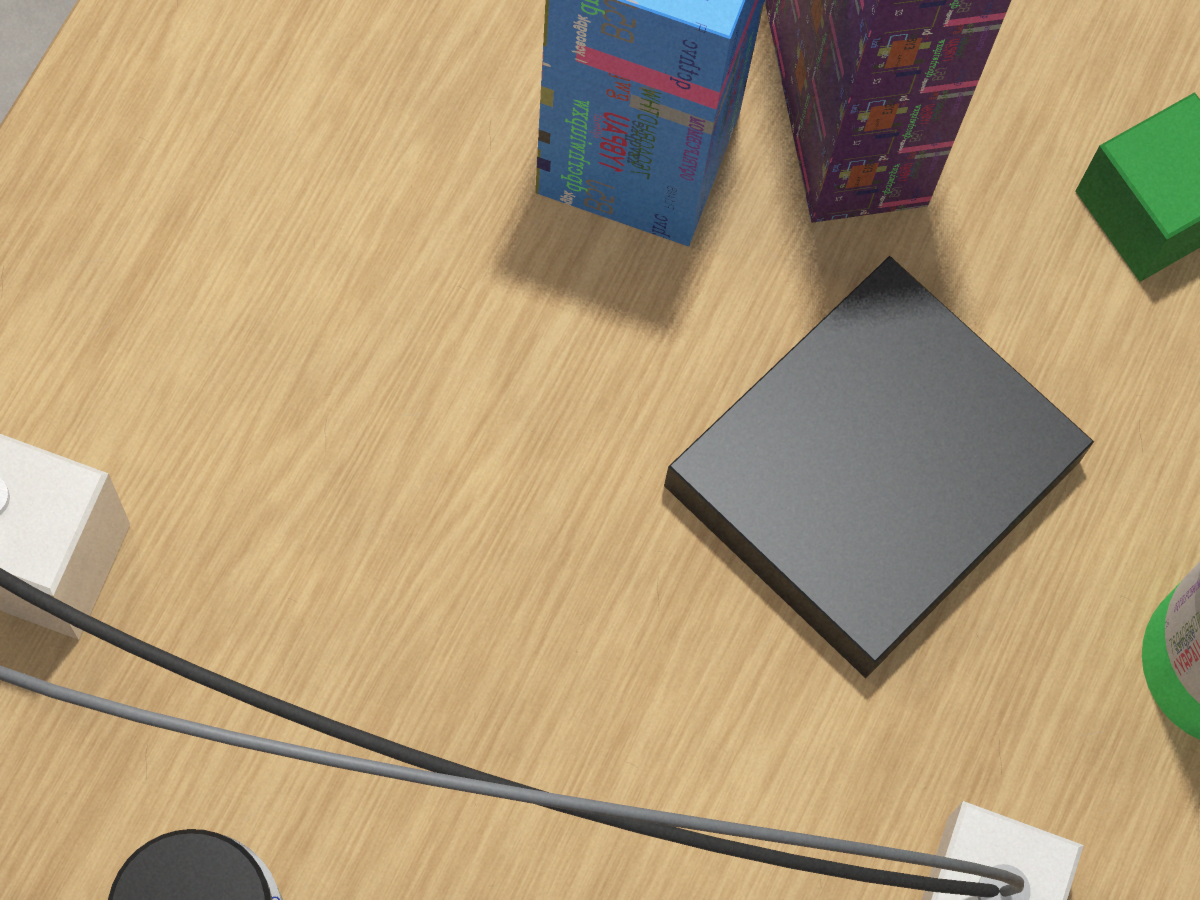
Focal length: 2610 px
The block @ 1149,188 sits 113.4 centimetres from the camera.
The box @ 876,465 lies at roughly 111.2 centimetres from the camera.
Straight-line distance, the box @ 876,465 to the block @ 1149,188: 17.2 centimetres.
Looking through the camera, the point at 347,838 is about 108.0 centimetres away.
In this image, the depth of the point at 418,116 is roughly 118.6 centimetres.
